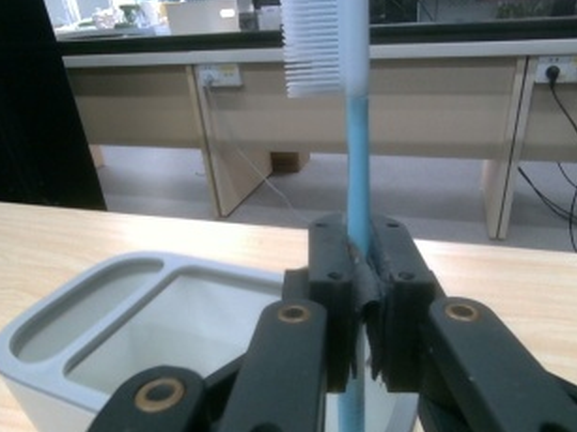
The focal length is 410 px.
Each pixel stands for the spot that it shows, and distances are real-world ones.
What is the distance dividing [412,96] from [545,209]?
0.837m

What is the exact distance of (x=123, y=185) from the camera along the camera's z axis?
7.787ft

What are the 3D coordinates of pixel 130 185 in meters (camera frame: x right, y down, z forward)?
(-0.886, -0.175, 2.362)

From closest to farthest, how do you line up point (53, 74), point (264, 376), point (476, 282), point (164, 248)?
point (264, 376), point (476, 282), point (164, 248), point (53, 74)

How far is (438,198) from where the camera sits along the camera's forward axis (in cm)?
187.9

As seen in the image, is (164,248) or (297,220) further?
(297,220)

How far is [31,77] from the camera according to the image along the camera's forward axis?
4.163ft

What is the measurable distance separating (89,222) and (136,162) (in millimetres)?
2361

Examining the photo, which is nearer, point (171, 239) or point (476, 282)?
point (476, 282)

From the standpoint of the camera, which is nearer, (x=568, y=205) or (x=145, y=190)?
(x=568, y=205)

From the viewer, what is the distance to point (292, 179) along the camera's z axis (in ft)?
7.291

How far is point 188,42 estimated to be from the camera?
1049mm

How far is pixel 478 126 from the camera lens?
1343mm

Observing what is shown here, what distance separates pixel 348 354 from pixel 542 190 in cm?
208.0

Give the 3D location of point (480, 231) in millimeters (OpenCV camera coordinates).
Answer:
(772, 64, 1595)

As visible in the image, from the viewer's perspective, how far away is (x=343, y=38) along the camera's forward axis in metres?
0.089

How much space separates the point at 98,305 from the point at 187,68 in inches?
59.80

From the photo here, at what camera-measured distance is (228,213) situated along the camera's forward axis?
1895 millimetres

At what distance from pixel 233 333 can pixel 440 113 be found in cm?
135.1

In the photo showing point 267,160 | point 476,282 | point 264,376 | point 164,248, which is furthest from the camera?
point 267,160

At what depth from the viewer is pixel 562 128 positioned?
1243 mm

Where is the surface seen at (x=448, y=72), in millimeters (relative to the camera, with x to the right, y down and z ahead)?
(519, -467, 1295)

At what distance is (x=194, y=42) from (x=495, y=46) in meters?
0.866
